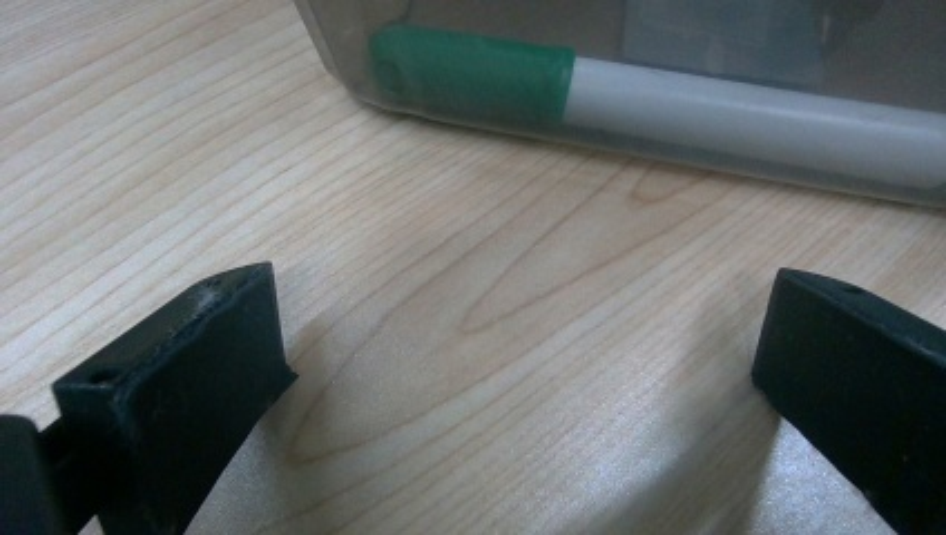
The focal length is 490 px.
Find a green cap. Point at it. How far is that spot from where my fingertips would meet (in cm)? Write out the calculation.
Where the fingertips would meet: at (514, 299), depth ≈ 11.4 cm
Green cap: at (458, 74), depth ≈ 10.3 cm
Ahead = object depth − fingertip depth = 10.3 − 11.4 = -1.1 cm
Right of the fingertips ≈ -1.3 cm
Down from the fingertips ≈ -4.9 cm
Straight-line distance = √(ahead² + right² + down²) = √((-1.1)² + (-1.3)² + (-4.9)²) = 5.2 cm
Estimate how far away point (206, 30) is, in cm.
13.7
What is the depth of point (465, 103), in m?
0.110
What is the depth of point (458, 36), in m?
0.098
